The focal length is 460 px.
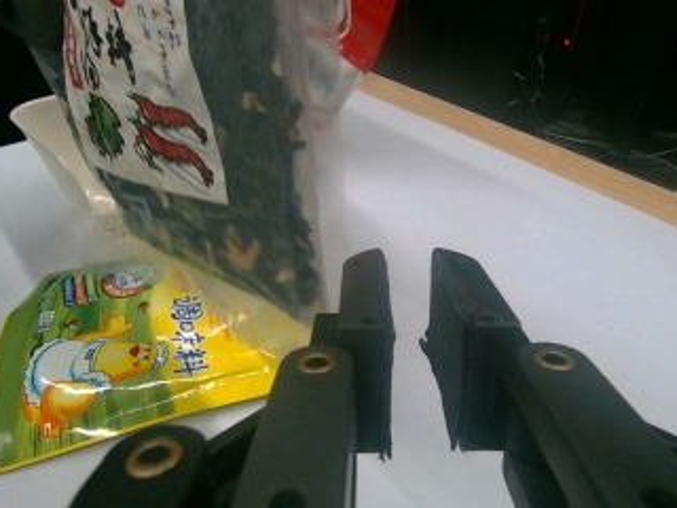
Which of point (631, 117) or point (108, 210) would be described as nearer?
point (108, 210)

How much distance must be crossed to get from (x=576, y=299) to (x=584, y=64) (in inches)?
71.04

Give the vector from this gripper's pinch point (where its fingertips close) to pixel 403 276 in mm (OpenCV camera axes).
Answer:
(34, 8, 238)

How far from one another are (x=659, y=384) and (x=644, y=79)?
1.717m

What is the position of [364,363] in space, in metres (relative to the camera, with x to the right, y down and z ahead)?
(0.004, 0.018, 0.074)

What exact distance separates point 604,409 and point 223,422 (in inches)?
9.56

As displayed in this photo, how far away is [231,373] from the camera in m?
0.277

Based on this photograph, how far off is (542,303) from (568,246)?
7.4cm

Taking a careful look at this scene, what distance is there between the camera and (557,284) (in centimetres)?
33.5

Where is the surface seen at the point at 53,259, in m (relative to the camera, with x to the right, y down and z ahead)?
(-0.224, 0.004, 0.375)

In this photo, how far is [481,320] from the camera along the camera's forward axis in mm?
74

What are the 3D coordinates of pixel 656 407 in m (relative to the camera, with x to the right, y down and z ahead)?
(0.189, 0.091, 0.259)

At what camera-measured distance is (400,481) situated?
0.774 feet

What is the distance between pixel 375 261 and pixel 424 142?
42.9cm

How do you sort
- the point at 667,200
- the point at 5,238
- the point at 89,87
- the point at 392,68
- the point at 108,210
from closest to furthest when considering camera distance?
the point at 89,87
the point at 108,210
the point at 5,238
the point at 667,200
the point at 392,68

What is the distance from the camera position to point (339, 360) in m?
0.068

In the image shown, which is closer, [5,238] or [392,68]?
[5,238]

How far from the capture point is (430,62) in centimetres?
159.4

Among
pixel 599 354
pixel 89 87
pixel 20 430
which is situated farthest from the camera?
pixel 599 354

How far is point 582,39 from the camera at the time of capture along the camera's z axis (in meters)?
1.705

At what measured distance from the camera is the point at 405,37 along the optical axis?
1.534 m

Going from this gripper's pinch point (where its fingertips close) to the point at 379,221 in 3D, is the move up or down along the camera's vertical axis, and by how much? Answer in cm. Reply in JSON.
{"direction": "up", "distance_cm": 3.7}

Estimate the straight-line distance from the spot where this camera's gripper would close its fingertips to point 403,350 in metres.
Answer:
0.196

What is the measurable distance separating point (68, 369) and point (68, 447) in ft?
0.144

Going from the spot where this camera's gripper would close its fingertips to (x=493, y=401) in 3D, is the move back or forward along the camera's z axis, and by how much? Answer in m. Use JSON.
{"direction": "back", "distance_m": 0.035}

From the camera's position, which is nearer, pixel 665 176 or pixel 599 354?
pixel 599 354

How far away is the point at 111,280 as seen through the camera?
1.071ft
